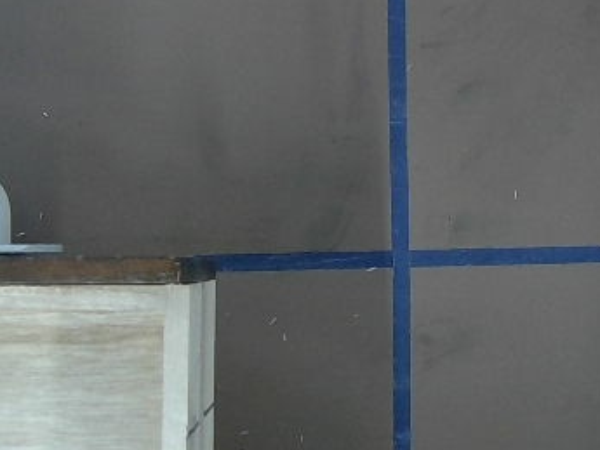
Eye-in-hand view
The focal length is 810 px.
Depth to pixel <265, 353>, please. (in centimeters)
~46.4 centimeters

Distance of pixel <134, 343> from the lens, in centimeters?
~35.3 centimeters

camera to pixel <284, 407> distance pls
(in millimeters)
~466 millimeters

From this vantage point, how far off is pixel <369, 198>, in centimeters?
~45.3 centimeters

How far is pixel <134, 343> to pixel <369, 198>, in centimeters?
~16.1 centimeters

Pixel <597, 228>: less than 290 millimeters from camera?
No

